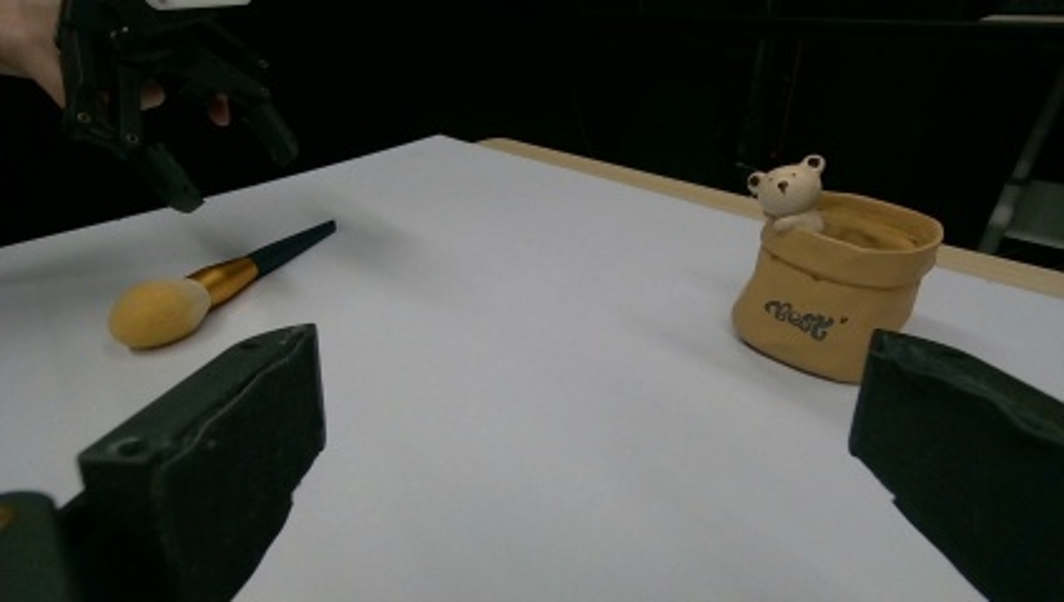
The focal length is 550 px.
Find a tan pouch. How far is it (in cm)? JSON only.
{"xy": [831, 287], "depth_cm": 25.5}
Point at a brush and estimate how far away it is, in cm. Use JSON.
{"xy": [161, 309], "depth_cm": 31.1}
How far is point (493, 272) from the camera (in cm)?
39.3
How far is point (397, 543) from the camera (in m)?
0.21
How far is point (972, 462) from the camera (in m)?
0.07
